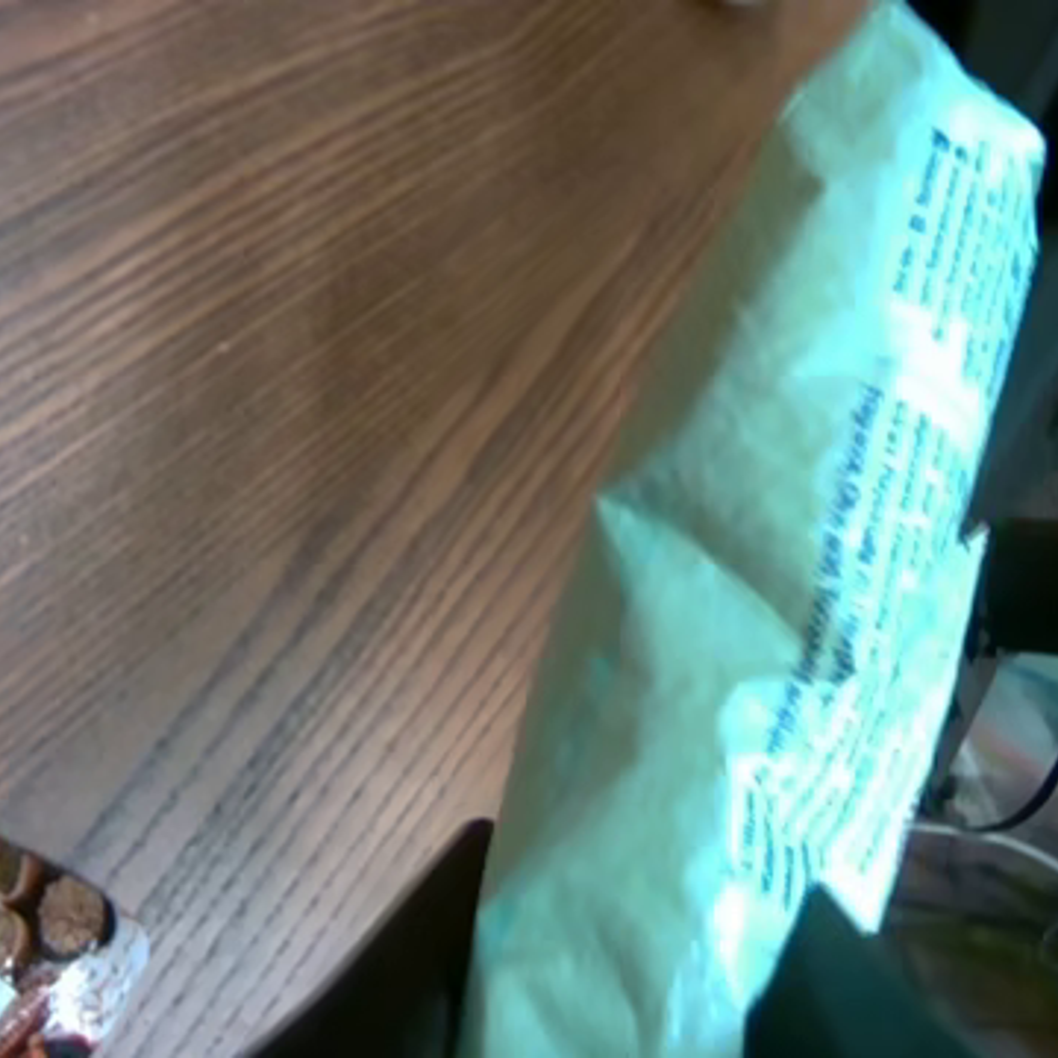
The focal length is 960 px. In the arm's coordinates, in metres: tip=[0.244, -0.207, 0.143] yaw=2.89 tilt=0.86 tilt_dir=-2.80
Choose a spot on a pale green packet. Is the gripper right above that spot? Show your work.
Pale green packet: at (742, 700)
Where the gripper would land: (121, 669)
Error right in the image ≈ -0.011 m, after correcting for the viewing angle (in raw pixels, the point is right of the landing spot)
Error up in the image ≈ 0.022 m, after correcting for the viewing angle (in raw pixels, the point is below the landing spot)
Image right, in the arm's axes = (cos(yaw), sin(yaw)) = (cos(2.89), sin(2.89)) = (-0.969, 0.249)
Image up, in the arm's axes = (-sin(yaw), cos(yaw)) = (-0.249, -0.969)
Move = error right × image right + error up × image up = -0.011 × (-0.969, 0.249) + 0.022 × (-0.249, -0.969) = (0.005, -0.024) m
Target = tip + move = (0.244, -0.207) + (0.005, -0.024) = (0.249, -0.231) m
Length of the move = √(0.005² + (-0.024)²) = 0.025 m
Lined up (within 0.02 m)? 0.025 ≥ 0.02, so no
